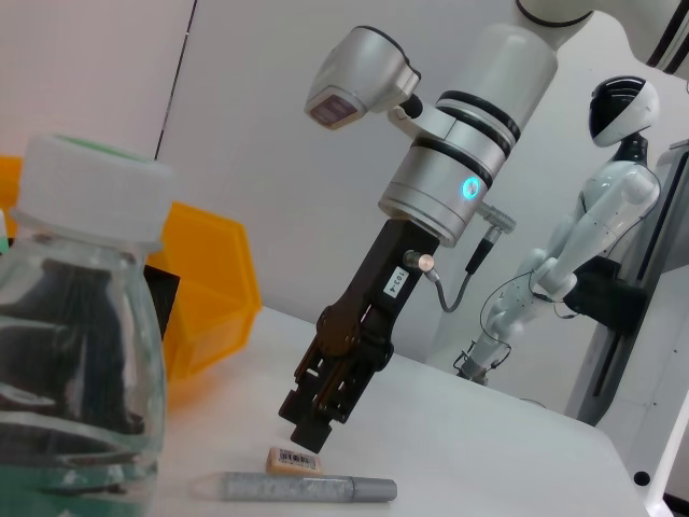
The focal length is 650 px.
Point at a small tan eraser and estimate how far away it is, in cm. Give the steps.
Pixel: (283, 462)
Endpoints: (267, 460), (319, 460)
Span in the image = 319 − 267 = 52 px
Real span ≈ 3.4 cm
Distance from the camera = focal length × real span / span in the image = 650 × 3.4 / 52 = 42.5 cm
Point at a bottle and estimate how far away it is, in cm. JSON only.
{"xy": [82, 376], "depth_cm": 14.5}
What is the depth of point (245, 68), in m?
0.791
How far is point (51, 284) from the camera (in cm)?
14.0
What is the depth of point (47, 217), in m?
0.137
